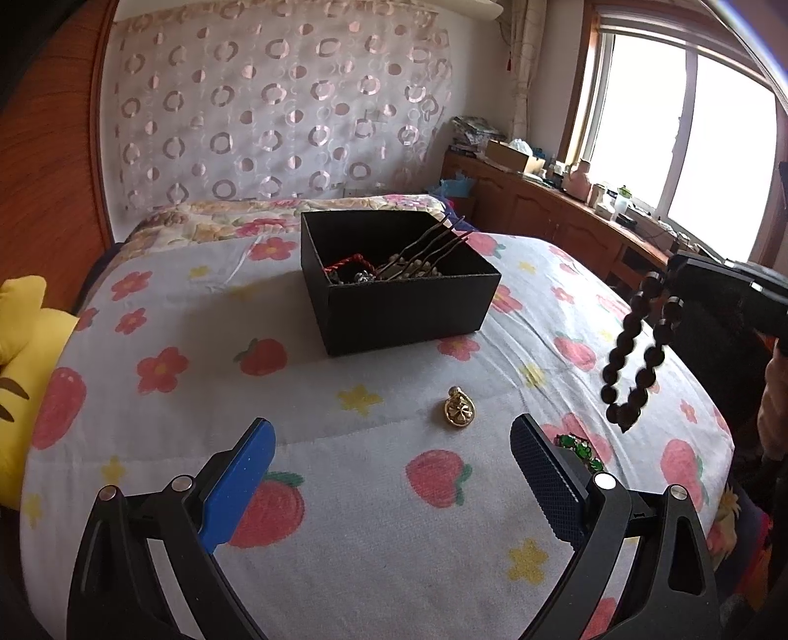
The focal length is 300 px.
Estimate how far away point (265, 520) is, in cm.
11.4
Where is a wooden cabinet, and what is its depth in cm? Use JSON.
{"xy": [567, 221], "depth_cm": 125.7}
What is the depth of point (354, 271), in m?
0.279
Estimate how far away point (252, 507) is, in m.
0.117
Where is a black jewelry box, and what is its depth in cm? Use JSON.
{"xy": [399, 286], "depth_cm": 18.0}
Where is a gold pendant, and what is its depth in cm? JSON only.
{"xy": [459, 410], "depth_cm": 17.6}
